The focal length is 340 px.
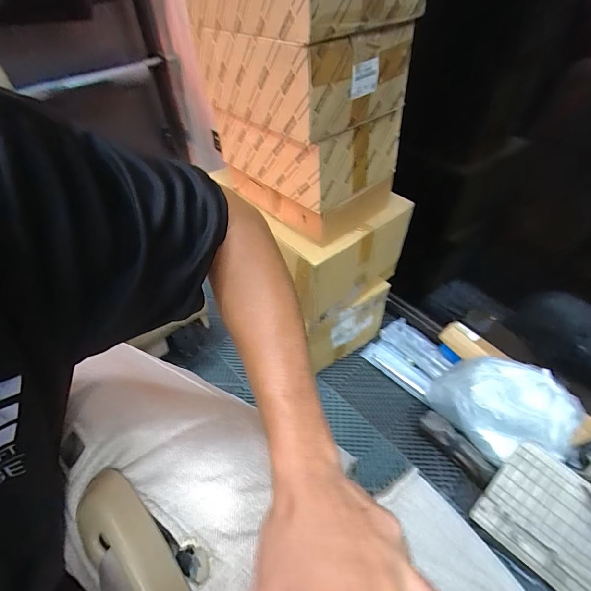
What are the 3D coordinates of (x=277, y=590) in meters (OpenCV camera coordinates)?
(-0.011, 0.186, 0.212)

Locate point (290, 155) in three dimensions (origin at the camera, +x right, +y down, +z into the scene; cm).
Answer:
(-1.0, -27.7, 66.7)

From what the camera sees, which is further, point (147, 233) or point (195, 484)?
point (195, 484)

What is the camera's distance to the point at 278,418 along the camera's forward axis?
258 millimetres

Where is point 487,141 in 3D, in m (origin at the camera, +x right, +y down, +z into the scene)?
(0.675, -0.541, 1.183)

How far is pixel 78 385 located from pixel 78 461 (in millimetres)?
76

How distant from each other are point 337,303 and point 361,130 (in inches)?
16.62

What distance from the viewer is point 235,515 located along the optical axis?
0.288 meters

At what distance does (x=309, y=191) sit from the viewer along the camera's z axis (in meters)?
0.684

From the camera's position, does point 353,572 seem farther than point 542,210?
No

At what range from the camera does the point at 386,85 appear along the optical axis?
2.088ft

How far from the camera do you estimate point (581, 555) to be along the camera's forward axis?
725mm

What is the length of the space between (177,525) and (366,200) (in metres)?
0.702

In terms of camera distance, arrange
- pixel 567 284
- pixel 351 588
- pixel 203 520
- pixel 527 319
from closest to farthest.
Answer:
pixel 351 588 → pixel 203 520 → pixel 527 319 → pixel 567 284

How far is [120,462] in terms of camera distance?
316 millimetres

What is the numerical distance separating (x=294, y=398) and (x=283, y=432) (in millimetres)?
26

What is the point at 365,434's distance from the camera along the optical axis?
97.9 centimetres

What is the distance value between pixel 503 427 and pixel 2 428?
37.34 inches

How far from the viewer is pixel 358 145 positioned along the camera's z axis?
67.2 cm

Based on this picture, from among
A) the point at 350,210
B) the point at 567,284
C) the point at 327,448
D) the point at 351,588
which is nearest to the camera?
the point at 351,588

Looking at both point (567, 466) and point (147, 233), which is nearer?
point (147, 233)

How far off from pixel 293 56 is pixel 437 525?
0.683 m

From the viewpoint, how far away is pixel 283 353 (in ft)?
0.902
